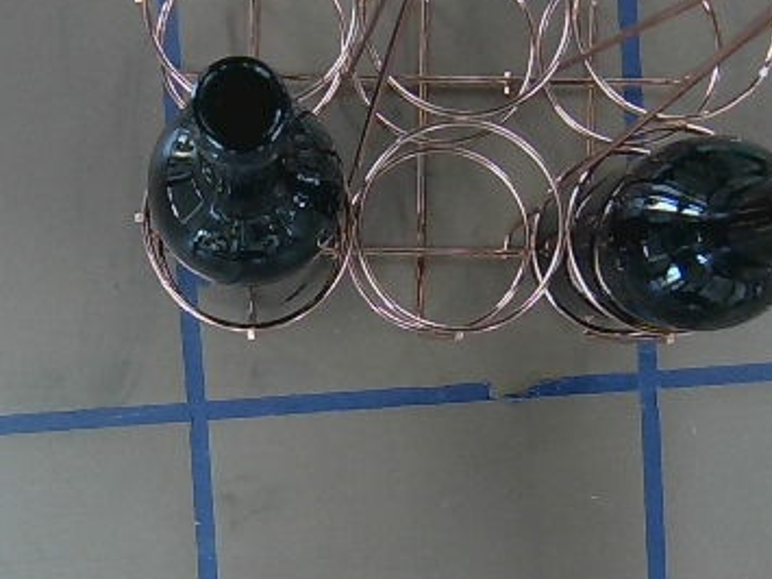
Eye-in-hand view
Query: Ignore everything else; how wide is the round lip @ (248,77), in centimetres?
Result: 2.5 centimetres
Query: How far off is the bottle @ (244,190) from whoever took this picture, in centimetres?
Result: 32.0 centimetres
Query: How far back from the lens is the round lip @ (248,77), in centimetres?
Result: 26.7 centimetres
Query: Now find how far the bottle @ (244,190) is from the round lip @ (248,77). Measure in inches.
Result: 2.2 inches
